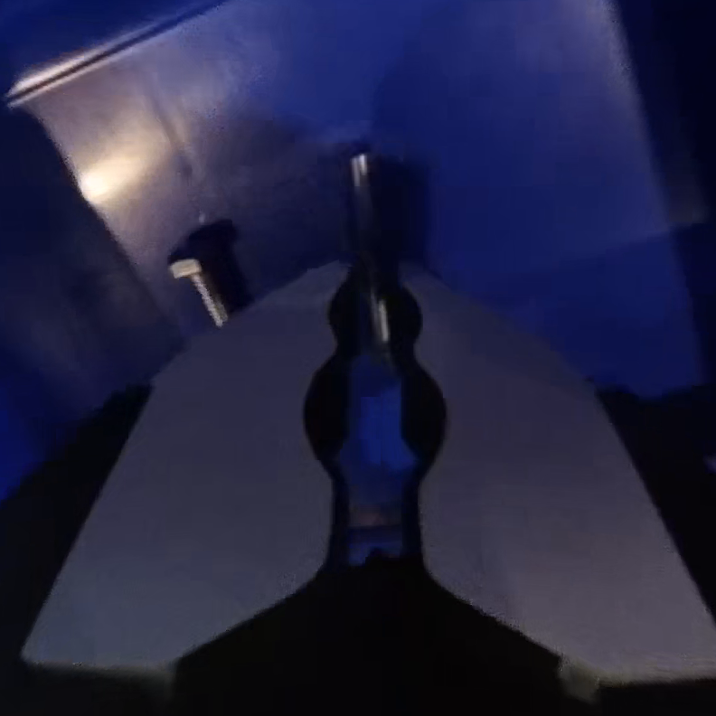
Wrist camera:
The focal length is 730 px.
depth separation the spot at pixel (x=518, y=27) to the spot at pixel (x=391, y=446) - 55mm.
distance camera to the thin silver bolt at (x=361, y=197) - 135mm.
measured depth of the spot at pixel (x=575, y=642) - 67mm.
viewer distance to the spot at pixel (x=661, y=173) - 133mm.
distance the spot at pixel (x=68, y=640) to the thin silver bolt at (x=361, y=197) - 92mm.
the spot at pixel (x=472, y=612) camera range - 69mm.
